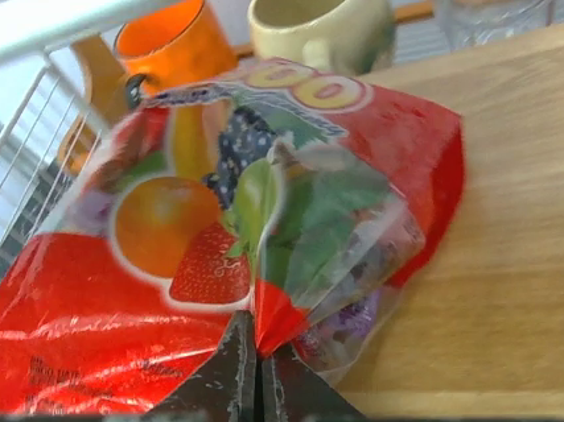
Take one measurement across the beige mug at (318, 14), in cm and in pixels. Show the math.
Real size ≈ 9.8 cm
Edge pixels: (248, 14), (392, 14)
Size in pixels = 392 - 248 = 144 px
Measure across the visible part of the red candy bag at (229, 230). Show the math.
Real size ≈ 15.5 cm
Edge pixels: (1, 281), (463, 179)
Size in pixels = √((463 - 1)² + (281 - 179)²) = 473 px
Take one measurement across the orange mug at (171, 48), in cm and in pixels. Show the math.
Real size ≈ 8.5 cm
Edge pixels: (125, 67), (221, 29)
Size in pixels = √((221 - 125)² + (67 - 29)²) = 103 px
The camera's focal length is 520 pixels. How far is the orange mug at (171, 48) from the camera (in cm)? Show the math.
Distance from the camera = focal length · real size / size in pixels = 520 · 8.5 / 103 = 42.9 cm
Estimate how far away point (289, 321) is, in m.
0.115
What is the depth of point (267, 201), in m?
0.136
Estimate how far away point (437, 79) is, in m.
0.235
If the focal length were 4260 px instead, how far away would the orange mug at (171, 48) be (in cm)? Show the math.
Distance from the camera = focal length · real size / size in pixels = 4260 · 8.5 / 103 = 351.6 cm
